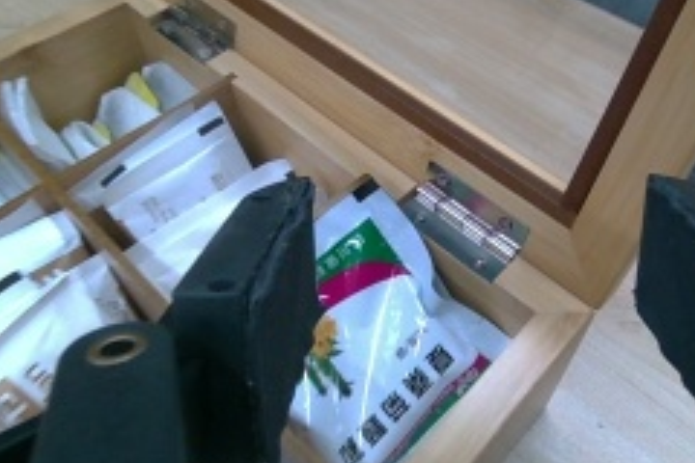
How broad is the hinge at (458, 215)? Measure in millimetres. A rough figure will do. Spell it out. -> nineteen millimetres
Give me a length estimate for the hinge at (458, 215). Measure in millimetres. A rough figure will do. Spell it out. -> thirty-seven millimetres
